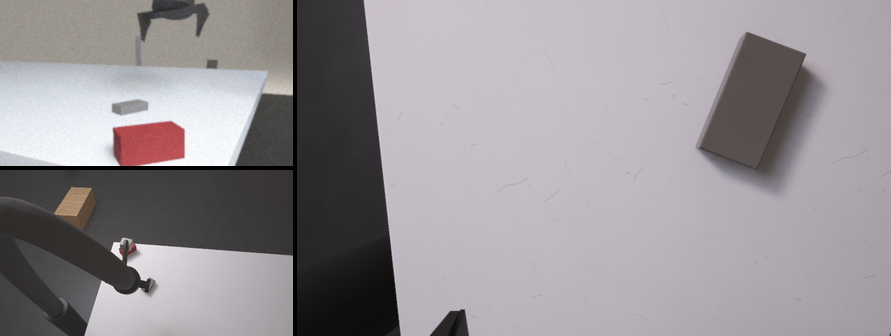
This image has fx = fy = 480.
Is the spot at pixel [335, 12] nearer the camera than the spot at pixel [447, 96] is? Write 1 for yes and 0 for no. -> 0
Distance of the spot at pixel [735, 281] relative to the block @ [750, 100]? Roughly is fine. -> Around 0.09m
Could you tell me how far apart the spot at pixel [447, 96] and the spot at pixel [472, 51] really are? Roughly is fine. -> Around 0.03m
how far between the spot at pixel [825, 4] and the spot at pixel [573, 91]
Roughly is fine. -> Around 0.13m
How much is the distance from the spot at pixel [399, 5] to the spot at pixel [335, 12]? Roughly is fine. -> Around 0.94m
Would you say the block @ [750, 100] sits under 0.38m away from the camera? Write 1 for yes and 0 for no. -> 1
